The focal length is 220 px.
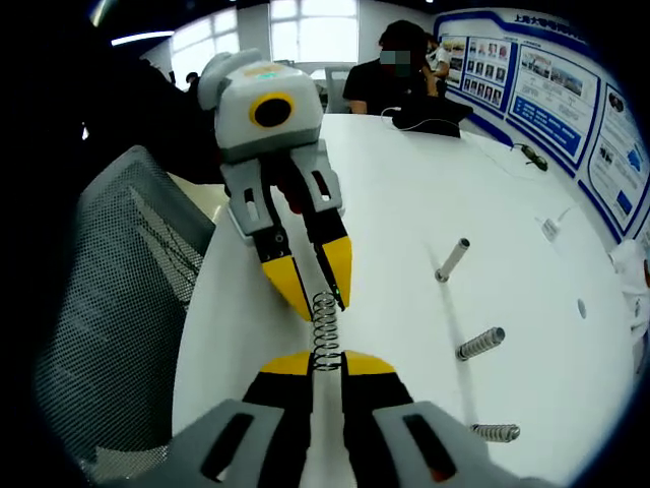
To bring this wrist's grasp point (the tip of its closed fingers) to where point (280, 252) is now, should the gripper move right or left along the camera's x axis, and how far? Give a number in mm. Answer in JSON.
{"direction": "left", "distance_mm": 35}

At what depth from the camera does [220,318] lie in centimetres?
18.2

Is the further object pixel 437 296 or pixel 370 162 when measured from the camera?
pixel 370 162

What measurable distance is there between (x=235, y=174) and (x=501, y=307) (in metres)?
0.295

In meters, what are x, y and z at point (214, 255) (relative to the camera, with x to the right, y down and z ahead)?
(-0.136, 0.005, 0.230)

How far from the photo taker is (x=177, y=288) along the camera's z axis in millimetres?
206

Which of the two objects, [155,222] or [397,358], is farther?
[155,222]

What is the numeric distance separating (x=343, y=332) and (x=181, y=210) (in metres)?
0.235

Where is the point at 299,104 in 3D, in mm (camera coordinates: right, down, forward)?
(-18, -88, 106)

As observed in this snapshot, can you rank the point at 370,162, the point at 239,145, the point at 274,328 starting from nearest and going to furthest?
the point at 239,145, the point at 274,328, the point at 370,162

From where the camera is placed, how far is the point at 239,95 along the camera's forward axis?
0.085m

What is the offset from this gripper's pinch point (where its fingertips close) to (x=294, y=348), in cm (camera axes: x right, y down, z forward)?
(-3.3, 2.0, 4.1)

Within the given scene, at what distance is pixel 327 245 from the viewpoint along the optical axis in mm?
140

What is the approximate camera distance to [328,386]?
0.481 feet

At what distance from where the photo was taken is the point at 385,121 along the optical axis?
539 millimetres

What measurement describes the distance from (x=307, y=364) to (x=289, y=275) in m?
0.063

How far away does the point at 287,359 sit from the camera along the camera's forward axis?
87 mm

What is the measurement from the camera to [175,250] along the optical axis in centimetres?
21.4

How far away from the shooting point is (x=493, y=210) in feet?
0.945

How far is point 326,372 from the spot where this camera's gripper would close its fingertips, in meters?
0.047

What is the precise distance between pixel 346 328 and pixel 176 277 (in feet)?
0.670

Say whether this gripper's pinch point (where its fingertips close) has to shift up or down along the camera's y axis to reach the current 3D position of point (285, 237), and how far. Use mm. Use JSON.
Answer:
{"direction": "up", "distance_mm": 71}

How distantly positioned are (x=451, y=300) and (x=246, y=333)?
20.4 centimetres

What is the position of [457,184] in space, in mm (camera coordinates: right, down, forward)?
(238, -123, 330)

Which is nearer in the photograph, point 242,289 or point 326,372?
point 326,372

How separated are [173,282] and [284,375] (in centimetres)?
21.0

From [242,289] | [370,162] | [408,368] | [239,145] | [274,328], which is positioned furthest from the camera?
[370,162]
